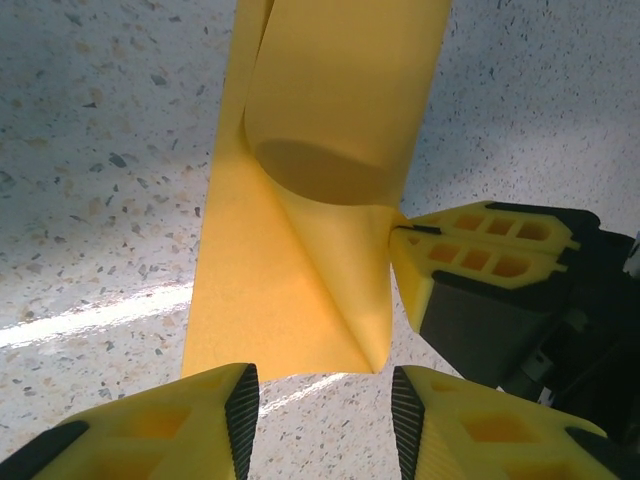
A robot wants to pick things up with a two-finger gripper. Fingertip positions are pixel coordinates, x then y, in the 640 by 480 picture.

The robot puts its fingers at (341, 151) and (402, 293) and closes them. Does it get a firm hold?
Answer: No

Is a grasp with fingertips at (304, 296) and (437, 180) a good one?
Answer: Yes

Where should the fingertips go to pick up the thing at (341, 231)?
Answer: [[311, 316], [421, 158]]

